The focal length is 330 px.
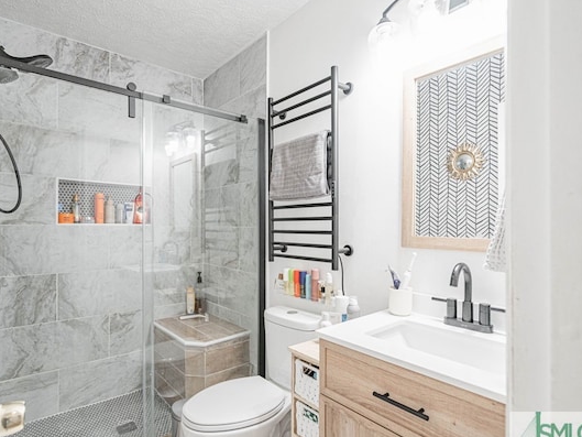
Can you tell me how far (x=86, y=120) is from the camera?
192 cm

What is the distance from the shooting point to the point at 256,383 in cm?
166

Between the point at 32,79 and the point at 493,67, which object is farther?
the point at 32,79

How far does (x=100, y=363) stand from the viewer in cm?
198

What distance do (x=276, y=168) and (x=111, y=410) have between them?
5.70ft

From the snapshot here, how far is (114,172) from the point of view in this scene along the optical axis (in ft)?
6.60

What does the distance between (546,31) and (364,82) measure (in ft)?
4.34

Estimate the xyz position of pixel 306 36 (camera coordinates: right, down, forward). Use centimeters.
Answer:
(8, -101, 189)

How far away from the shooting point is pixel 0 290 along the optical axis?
1746mm

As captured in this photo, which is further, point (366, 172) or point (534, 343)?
point (366, 172)

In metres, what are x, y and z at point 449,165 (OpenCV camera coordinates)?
(0.59, -0.20, 1.29)

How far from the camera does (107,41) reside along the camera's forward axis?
2.13m

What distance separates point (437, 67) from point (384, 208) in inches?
22.6

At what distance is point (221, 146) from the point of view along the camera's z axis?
2023 millimetres

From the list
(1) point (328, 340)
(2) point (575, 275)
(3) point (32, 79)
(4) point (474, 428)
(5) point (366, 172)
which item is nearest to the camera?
(2) point (575, 275)

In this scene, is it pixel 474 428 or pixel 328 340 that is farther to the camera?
pixel 328 340

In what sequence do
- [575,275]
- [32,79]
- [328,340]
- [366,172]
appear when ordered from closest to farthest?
[575,275], [328,340], [366,172], [32,79]

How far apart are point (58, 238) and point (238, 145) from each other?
3.91 feet

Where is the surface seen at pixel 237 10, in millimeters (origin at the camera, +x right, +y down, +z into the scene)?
(-310, -1180, 1908)

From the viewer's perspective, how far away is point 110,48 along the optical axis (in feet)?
7.29

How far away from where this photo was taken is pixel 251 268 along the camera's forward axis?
2096 millimetres

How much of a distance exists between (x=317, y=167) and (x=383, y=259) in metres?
0.52

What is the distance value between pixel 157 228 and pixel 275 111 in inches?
38.6
